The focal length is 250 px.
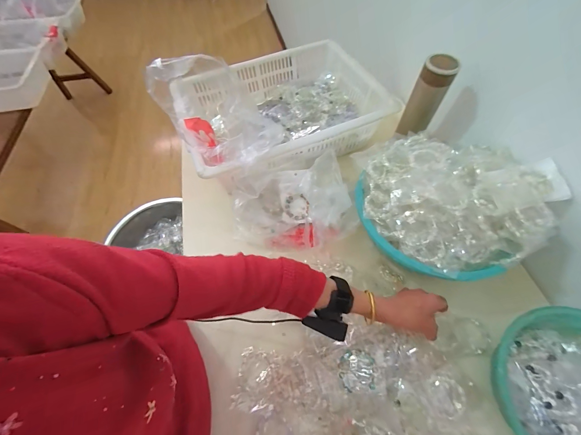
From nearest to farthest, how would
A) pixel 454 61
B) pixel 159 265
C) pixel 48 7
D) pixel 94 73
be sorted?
pixel 159 265
pixel 454 61
pixel 48 7
pixel 94 73

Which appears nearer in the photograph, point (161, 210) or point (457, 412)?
point (457, 412)

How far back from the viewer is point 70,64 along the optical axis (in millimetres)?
1981

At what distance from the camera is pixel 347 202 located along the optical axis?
0.471 metres

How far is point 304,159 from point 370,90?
0.934 feet

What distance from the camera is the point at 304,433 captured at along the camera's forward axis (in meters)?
0.395

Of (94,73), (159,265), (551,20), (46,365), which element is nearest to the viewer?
(46,365)

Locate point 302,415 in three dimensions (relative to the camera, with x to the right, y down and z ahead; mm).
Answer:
(19, 319, 405)

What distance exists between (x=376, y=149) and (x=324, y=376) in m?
0.436

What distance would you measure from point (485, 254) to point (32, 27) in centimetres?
275.4

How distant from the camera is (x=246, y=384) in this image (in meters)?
0.432

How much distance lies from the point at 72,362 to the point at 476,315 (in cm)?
58.9

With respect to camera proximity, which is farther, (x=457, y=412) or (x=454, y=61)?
(x=454, y=61)

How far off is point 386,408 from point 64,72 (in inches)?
116.91

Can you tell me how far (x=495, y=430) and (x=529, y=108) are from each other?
1.003 meters

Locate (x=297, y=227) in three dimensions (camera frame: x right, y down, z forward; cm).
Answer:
(1.6, 2.2, 56.2)

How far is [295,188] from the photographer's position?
58.6 centimetres

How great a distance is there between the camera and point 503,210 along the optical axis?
40.9 centimetres

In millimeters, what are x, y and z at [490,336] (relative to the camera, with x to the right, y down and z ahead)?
(358, 213, 450)

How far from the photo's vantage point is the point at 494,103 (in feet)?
2.963

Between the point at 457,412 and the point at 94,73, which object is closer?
the point at 457,412

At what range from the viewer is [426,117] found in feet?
2.093

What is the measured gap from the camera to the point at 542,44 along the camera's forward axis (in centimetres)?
75.2
